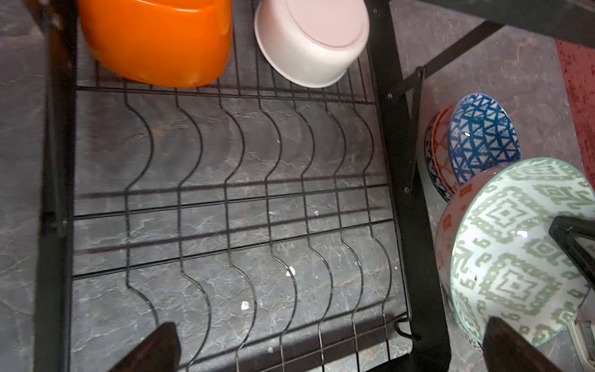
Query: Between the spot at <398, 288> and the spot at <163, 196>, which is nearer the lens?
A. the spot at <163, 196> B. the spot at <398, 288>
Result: A
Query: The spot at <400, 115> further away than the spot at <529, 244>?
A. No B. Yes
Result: B
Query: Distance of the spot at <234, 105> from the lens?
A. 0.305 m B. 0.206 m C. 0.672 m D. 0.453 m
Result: A
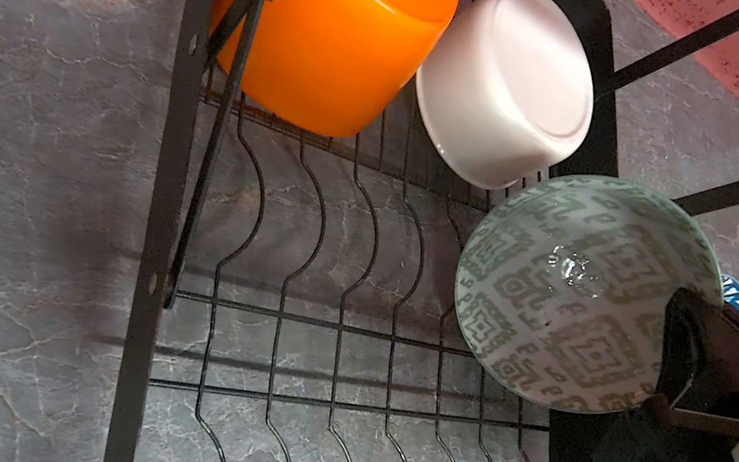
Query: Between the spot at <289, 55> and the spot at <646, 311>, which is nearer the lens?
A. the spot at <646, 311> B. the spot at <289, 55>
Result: B
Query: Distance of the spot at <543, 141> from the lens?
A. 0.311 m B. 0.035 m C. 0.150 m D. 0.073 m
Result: A
